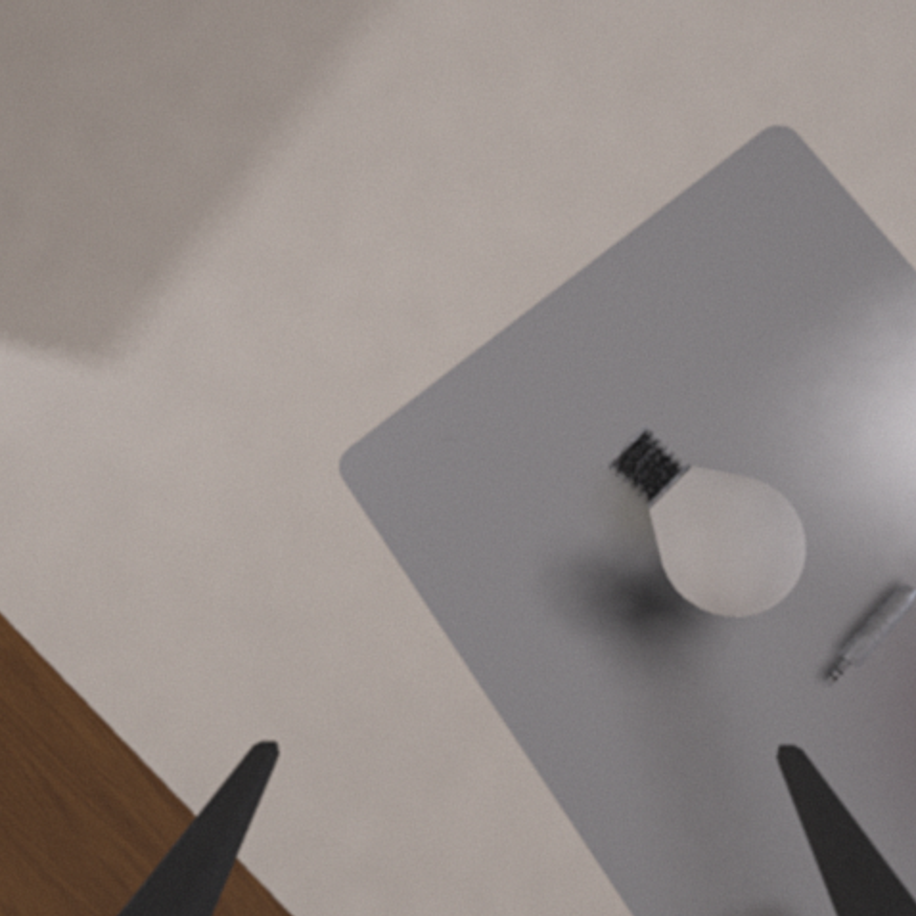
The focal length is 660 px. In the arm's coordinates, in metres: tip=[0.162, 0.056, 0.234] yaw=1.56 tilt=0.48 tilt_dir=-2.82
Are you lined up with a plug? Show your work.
Plug: pixel (874, 631)
Going straight down, the gripper lands at: (604, 592)
Gap right in the image ≈ 0.116 m
Gap up in the image ≈ -0.012 m
Image right, in the arm's axes = (cos(yaw), sin(yaw)) = (cos(1.56), sin(1.56)) = (0.011, 1.000)
Image up, in the arm's axes = (-sin(yaw), cos(yaw)) = (-1.000, 0.011)
Move = gap right × image right + gap up × image up = 0.116 × (0.011, 1.000) + (-0.012) × (-1.000, 0.011) = (0.013, 0.116) m
New position = tip + move = (0.162, 0.056) + (0.013, 0.116) = (0.175, 0.172) m
Length of the move = √(0.013² + 0.116²) = 0.117 m
Lined up (within 0.02 m)? 0.117 ≥ 0.02, so no
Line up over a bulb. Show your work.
Bulb: pixel (715, 529)
Going straight down, the gripper lands at: (604, 592)
Gap right in the image ≈ 0.046 m
Gap up in the image ≈ 0.031 m
Image right, in the arm's axes = (cos(yaw), sin(yaw)) = (cos(1.56), sin(1.56)) = (0.011, 1.000)
Image up, in the arm's axes = (-sin(yaw), cos(yaw)) = (-1.000, 0.011)
Move = gap right × image right + gap up × image up = 0.046 × (0.011, 1.000) + 0.031 × (-1.000, 0.011) = (-0.030, 0.046) m
New position = tip + move = (0.162, 0.056) + (-0.030, 0.046) = (0.132, 0.102) m
Length of the move = √((-0.030)² + 0.046²) = 0.055 m
Already lined up (within 0.02 m)? 0.055 ≥ 0.02, so no
